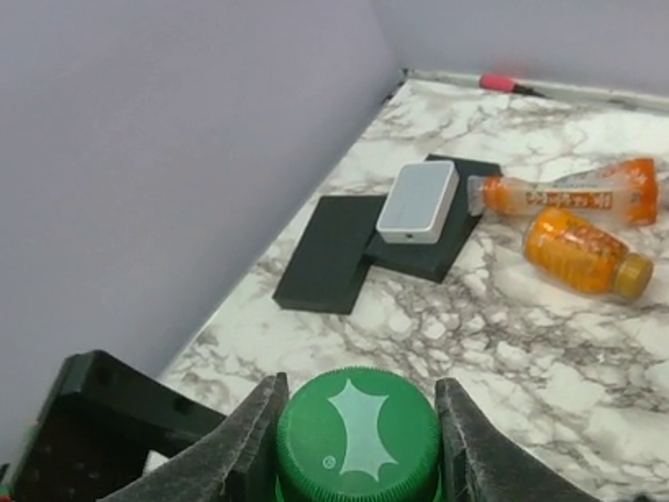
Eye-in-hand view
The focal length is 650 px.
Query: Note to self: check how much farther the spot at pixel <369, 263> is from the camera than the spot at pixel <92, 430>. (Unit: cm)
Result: 50.2
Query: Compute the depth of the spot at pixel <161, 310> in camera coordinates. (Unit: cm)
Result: 84.1
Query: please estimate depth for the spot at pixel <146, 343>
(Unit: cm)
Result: 83.7
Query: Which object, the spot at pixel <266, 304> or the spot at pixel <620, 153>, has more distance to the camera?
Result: spot at pixel <266, 304>
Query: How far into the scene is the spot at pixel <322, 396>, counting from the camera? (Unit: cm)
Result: 12.1
